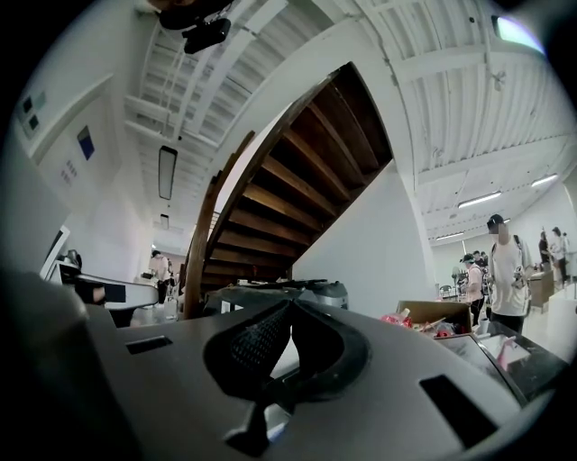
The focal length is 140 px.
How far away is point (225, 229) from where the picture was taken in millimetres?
1460

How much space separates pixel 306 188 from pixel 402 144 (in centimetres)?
131.6

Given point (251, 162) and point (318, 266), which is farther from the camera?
point (318, 266)

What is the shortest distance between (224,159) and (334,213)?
5.406 feet

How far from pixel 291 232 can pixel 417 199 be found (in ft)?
8.39

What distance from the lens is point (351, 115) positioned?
1.04 m

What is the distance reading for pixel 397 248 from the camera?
1365 millimetres

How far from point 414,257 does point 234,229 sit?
2096 millimetres

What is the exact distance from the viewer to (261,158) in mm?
1024

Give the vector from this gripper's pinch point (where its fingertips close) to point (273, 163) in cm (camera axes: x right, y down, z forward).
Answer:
(-16.2, -63.6, 105.4)

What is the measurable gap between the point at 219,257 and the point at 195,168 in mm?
1621

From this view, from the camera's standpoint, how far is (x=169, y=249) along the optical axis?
4.49m

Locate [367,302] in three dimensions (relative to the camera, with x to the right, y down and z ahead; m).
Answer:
(0.911, 0.904, 1.417)

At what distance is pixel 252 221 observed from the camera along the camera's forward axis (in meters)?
1.47

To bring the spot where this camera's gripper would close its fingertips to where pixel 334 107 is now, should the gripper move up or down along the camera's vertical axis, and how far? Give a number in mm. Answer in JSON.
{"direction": "up", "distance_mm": 1157}

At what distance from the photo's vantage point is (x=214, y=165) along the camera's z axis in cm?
164.4

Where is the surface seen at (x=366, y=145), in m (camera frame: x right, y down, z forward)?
(0.863, -0.961, 1.334)

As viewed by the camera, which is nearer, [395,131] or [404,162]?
[395,131]

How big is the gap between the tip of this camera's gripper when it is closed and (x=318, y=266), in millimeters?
2008

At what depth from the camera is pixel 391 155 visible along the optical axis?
153.4cm

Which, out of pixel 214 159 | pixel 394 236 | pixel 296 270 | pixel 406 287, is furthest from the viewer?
pixel 296 270

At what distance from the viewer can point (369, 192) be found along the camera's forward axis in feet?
5.70

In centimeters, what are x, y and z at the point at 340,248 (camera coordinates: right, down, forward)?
(67.2, 28.4, 184.1)

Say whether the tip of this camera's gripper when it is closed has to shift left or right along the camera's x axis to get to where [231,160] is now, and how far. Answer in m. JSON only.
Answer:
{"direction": "left", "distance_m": 0.710}

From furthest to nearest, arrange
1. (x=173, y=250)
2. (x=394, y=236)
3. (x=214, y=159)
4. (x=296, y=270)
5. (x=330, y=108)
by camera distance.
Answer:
(x=173, y=250) > (x=296, y=270) > (x=214, y=159) > (x=394, y=236) > (x=330, y=108)

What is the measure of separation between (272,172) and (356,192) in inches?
50.34
